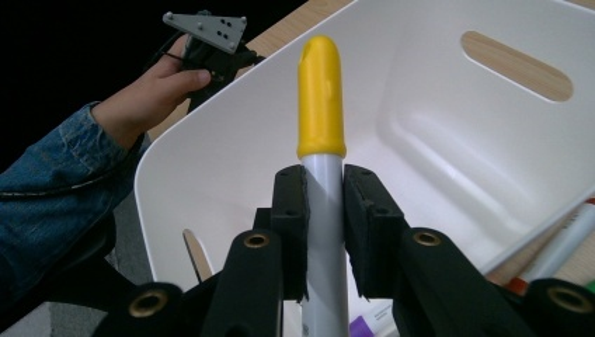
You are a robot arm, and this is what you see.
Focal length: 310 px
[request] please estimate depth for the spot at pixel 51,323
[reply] 0.990 meters
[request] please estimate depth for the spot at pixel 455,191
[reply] 0.270 meters
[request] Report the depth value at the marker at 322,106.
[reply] 0.100 meters
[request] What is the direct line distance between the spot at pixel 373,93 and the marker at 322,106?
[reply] 0.207 meters
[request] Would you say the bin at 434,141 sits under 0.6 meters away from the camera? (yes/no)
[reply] yes
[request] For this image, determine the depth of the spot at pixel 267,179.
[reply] 0.292 meters
